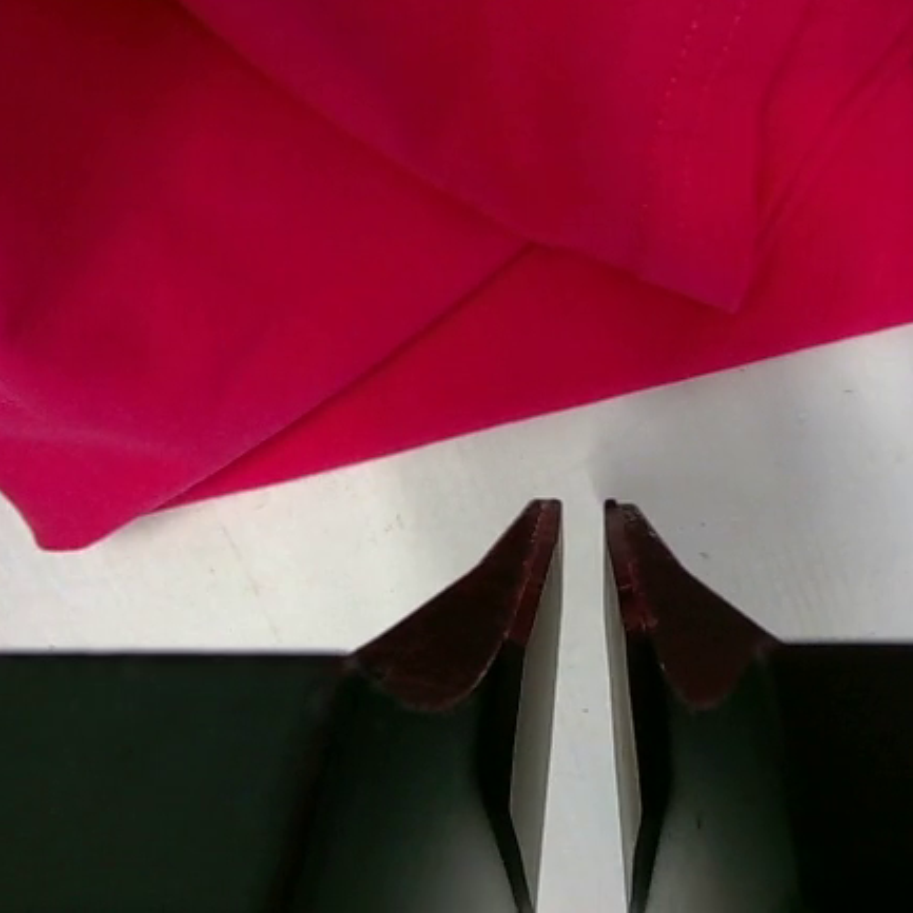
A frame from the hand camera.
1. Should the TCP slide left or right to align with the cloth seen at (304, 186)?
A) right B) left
B)
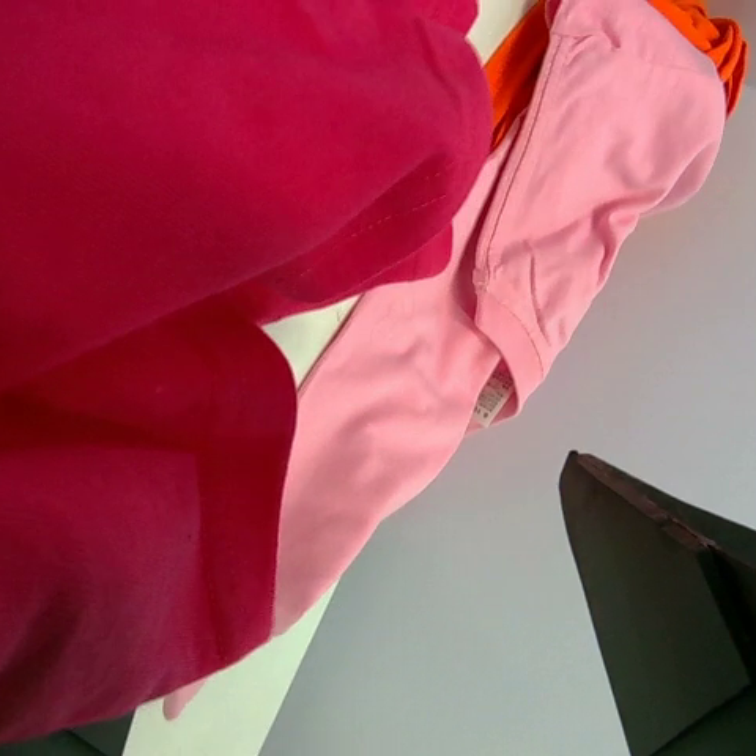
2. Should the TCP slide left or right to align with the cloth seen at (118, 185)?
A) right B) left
B)
